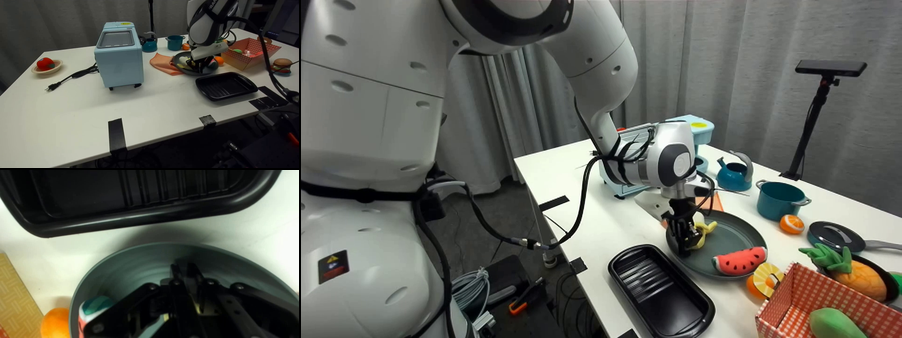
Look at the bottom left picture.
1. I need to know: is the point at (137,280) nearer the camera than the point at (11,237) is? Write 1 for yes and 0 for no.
1
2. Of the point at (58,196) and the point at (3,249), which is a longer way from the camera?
The point at (3,249)
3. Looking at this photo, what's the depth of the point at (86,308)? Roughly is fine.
17 centimeters
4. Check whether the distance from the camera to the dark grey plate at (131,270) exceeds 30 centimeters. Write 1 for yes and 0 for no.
0
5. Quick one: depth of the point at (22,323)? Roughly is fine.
23 centimeters
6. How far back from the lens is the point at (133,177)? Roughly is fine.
16 centimeters
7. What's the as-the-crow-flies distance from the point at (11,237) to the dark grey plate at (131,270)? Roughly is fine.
17 centimeters
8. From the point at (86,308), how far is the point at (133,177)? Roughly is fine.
13 centimeters
